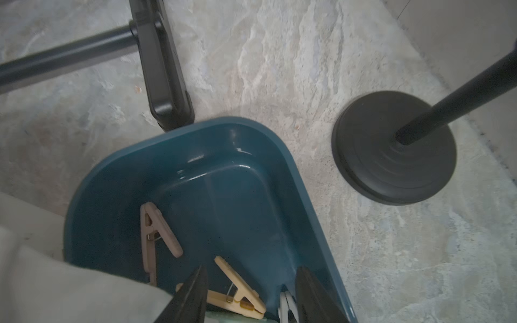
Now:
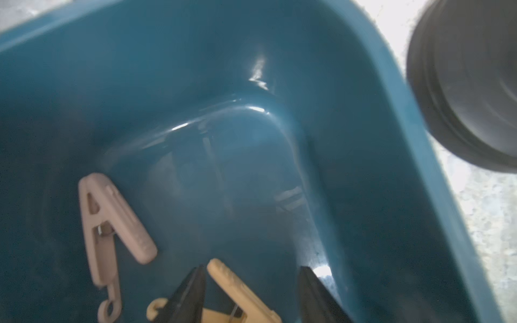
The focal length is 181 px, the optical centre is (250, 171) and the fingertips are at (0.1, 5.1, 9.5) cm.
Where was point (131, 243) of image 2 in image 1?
[170, 244]
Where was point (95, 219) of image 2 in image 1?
[148, 229]
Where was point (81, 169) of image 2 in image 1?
[142, 199]
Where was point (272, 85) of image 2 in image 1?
[251, 153]
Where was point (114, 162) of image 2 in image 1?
[159, 196]
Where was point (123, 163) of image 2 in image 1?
[163, 196]
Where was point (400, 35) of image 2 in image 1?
[327, 127]
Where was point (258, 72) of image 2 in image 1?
[241, 147]
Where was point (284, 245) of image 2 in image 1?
[262, 246]
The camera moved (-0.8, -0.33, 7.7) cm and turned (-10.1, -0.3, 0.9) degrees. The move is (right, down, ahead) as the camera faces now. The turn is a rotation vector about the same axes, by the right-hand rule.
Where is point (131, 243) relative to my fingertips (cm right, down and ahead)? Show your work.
In image 1: (170, 244)
Lens distortion: small
Without the rotation = (170, 244) rotated by (10.1, 0.3, -0.9) degrees = (176, 210)
Disparity in x = 176 - 131 = 45 px
Pixels from centre = 176 - 250 = -74 px
Depth = (focal length * move right - pixels from centre * move ahead) / disparity = (181 * (-0.8) - (-74) * 7.7) / 45 = (-144.8 - (-569.8)) / 45 = 425 / 45 = 9.4 cm
Right of the camera ≈ -6.2 cm
Down from the camera ≈ 3.5 cm
From the fingertips = (right, down, depth) - fingertips = (-6.2, 3.5, 9.4) - (0.1, 5.1, 9.5) = (-6.3, -1.6, -0.1) cm
Between the fingers? no
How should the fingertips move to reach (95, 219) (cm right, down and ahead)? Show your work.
In image 1: (148, 229)
Lens distortion: small
Without the rotation = (148, 229) rotated by (10.1, 0.3, -0.9) degrees = (154, 197)
Disparity in x = 154 - 95 = 59 px
Pixels from centre = 154 - 250 = -96 px
Depth = (focal length * move right - pixels from centre * move ahead) / disparity = (181 * (-0.8) - (-96) * 7.7) / 59 = (-144.8 - (-739.2)) / 59 = 594.4 / 59 = 10.1 cm
Right of the camera ≈ -8.7 cm
Down from the camera ≈ 2.5 cm
From the fingertips = (right, down, depth) - fingertips = (-8.7, 2.5, 10.1) - (0.1, 5.1, 9.5) = (-8.8, -2.6, 0.6) cm
Between the fingers? no
